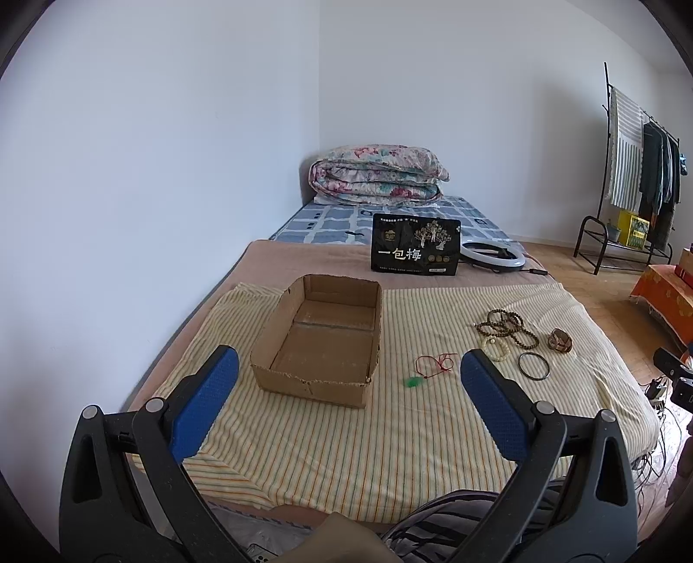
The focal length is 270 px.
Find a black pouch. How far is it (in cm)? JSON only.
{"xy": [407, 243], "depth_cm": 67.1}
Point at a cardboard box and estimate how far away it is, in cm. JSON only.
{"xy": [316, 348], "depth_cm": 43.9}
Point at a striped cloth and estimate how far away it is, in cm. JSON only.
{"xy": [376, 462], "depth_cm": 26.3}
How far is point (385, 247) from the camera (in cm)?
67.7
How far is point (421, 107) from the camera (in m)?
1.510
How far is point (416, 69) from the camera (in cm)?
137.5
